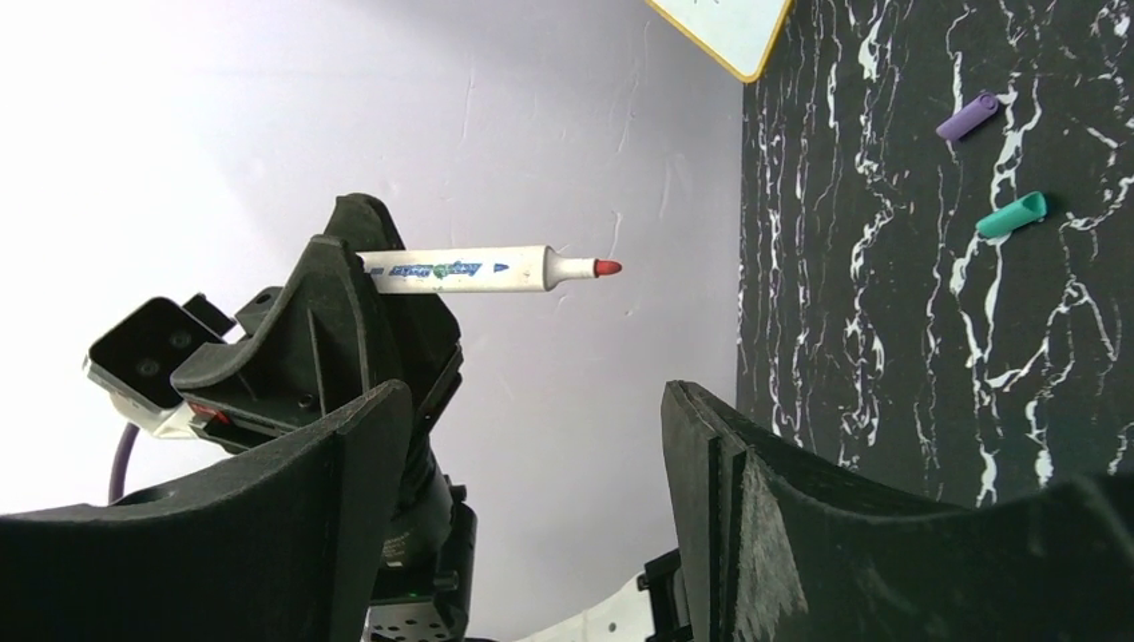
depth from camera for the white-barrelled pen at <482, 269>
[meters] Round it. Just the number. 0.16
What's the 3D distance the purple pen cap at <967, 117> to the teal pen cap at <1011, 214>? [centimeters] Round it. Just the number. 7
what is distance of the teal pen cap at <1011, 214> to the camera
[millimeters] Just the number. 279
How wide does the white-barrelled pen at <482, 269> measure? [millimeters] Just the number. 12
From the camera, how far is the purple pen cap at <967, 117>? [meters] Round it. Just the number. 0.31
